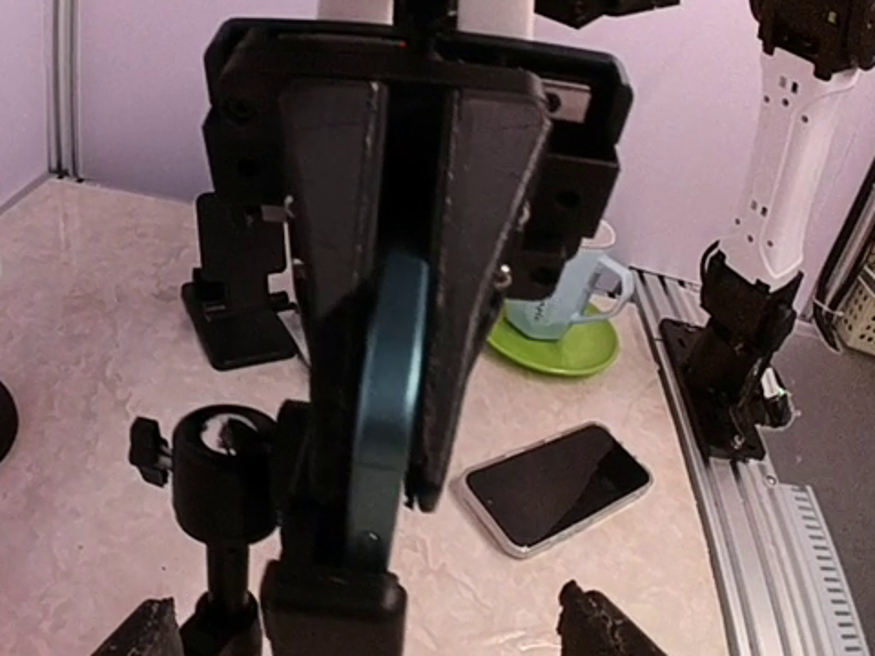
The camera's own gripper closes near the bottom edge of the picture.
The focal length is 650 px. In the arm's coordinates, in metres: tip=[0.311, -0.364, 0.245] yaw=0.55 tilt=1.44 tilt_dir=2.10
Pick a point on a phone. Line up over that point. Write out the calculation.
Phone: pixel (535, 496)
Where the gripper would land: (367, 643)
Offset right in the image ≈ 0.150 m
Offset up in the image ≈ 0.227 m
Image right, in the arm's axes = (cos(yaw), sin(yaw)) = (cos(0.55), sin(0.55)) = (0.853, 0.523)
Image up, in the arm's axes = (-sin(yaw), cos(yaw)) = (-0.523, 0.853)
Move = offset right · image right + offset up · image up = 0.150 · (0.853, 0.523) + 0.227 · (-0.523, 0.853) = (0.009, 0.272) m
Goal = tip + move = (0.311, -0.364) + (0.009, 0.272) = (0.320, -0.092) m
Distance to move = √(0.009² + 0.272²) = 0.272 m
Lined up to begin with (within 0.02 m)? 0.272 ≥ 0.02, so no
